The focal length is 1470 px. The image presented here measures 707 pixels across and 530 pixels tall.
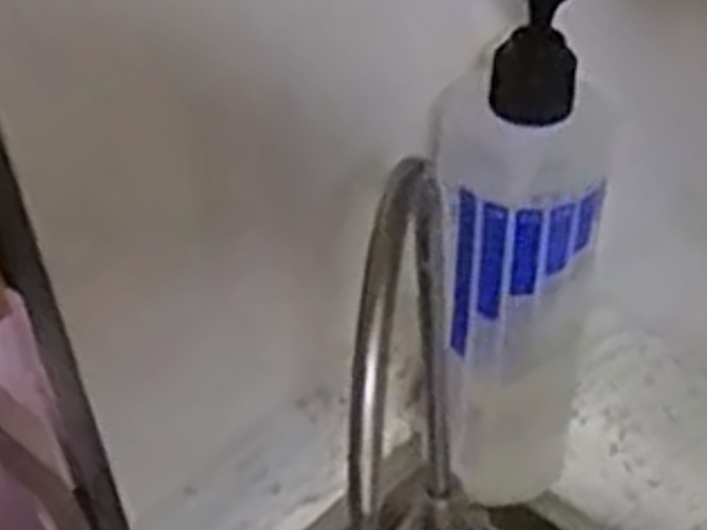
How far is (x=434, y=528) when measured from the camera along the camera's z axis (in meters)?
0.594

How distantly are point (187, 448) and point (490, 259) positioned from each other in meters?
0.137

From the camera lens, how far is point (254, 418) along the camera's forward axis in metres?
0.578

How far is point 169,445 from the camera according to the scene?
0.562m

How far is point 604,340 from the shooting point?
2.078 feet

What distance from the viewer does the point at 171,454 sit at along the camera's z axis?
563mm

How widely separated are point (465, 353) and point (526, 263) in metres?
0.049

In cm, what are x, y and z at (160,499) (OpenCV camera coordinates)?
(-7.4, 9.0, 56.5)

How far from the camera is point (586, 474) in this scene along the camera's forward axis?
0.643 meters

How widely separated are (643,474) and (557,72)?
0.691ft

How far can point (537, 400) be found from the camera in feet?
1.950

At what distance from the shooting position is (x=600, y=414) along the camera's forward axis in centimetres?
65.8

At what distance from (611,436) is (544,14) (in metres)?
0.230

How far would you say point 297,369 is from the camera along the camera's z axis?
585mm

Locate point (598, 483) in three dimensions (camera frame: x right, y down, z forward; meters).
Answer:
(0.107, 0.096, 0.639)

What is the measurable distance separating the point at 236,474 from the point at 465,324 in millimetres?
112

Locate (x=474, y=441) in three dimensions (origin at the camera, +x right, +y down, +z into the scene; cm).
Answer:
(4.9, 7.2, 59.3)
